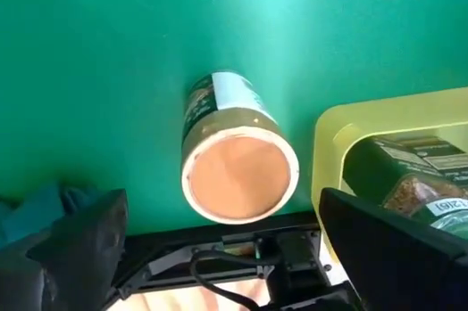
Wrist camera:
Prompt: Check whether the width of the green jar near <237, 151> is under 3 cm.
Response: No.

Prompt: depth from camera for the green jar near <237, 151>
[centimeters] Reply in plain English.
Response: Its depth is about 14.1 cm.

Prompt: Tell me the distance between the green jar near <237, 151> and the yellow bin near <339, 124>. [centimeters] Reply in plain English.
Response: Just about 12.1 cm.

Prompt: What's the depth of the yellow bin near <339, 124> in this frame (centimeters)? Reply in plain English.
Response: Around 22.1 cm.

